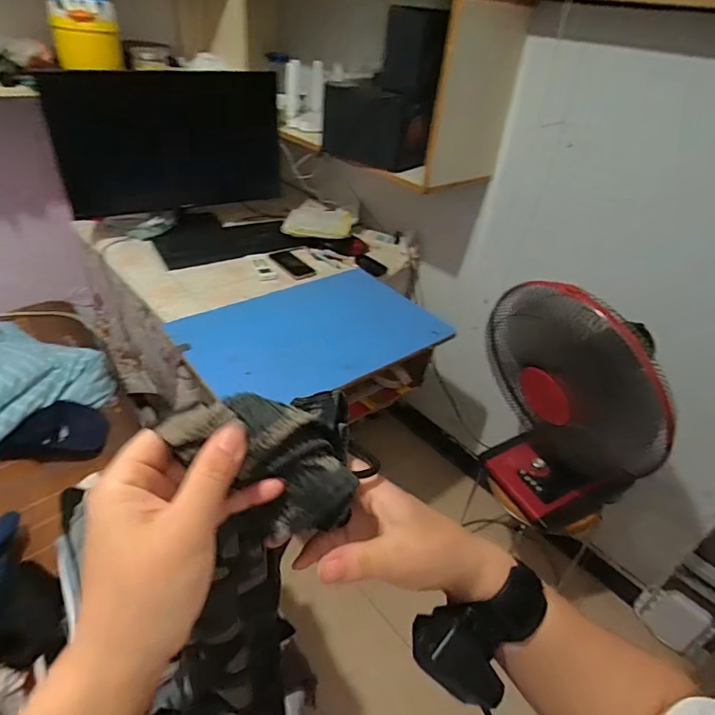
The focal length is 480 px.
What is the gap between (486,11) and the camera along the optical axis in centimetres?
109.9

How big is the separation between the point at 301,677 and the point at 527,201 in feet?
4.21

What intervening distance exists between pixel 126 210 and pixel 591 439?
1473 mm

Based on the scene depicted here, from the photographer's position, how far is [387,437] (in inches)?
82.03

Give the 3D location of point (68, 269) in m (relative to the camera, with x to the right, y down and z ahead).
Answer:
(-1.100, -0.336, 1.842)

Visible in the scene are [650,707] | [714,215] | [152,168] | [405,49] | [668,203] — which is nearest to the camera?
[650,707]

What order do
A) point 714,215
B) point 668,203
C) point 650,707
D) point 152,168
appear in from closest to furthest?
point 650,707
point 714,215
point 668,203
point 152,168

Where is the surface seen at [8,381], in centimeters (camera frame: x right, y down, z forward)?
(-89.0, 6.0, 123.3)

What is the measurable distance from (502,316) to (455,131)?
1.819 feet

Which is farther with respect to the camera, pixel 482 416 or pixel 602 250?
pixel 482 416

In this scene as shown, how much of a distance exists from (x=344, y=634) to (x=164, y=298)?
3.331 ft

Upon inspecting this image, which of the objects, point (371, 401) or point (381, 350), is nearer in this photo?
point (381, 350)

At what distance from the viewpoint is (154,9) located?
154.2cm

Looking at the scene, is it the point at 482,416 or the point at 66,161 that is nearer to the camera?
the point at 66,161

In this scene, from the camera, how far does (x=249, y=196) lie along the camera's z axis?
1.63 metres

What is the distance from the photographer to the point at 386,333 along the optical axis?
1.23m

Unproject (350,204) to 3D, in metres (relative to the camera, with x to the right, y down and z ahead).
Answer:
(-0.026, -0.562, 1.782)

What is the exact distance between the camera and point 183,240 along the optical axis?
151.6 cm

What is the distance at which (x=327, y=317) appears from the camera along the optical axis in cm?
130.5

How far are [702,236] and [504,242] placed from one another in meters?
0.63

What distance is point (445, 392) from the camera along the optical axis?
68.87 inches

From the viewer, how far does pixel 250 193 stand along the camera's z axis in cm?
163.2

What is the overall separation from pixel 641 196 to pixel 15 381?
1.57 meters
